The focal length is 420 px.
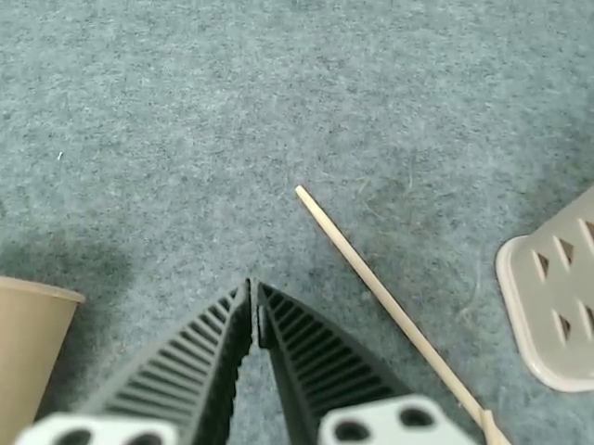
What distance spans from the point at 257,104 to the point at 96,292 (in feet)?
0.382

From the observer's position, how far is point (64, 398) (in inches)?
6.76

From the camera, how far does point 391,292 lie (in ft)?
0.612

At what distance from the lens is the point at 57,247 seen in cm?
18.8

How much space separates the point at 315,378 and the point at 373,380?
1.2cm

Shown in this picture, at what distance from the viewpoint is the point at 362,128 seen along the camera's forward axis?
21.2 centimetres

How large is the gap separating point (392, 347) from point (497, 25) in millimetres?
185

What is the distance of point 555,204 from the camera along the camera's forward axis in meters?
0.203

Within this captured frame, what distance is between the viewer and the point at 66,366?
175 millimetres

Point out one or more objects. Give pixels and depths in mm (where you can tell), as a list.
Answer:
- basket [557,316]: 159 mm
- cup [27,348]

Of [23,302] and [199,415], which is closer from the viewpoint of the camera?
[199,415]

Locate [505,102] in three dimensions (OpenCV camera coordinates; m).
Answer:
(0.112, -0.061, 0.220)

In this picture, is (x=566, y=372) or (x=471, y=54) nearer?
(x=566, y=372)

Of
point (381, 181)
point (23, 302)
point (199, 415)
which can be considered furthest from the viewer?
point (381, 181)

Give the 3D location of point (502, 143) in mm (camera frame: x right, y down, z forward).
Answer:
(107, -39, 213)

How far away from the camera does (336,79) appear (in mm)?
221

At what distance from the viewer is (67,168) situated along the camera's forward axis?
199 millimetres

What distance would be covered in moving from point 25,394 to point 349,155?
0.542 ft
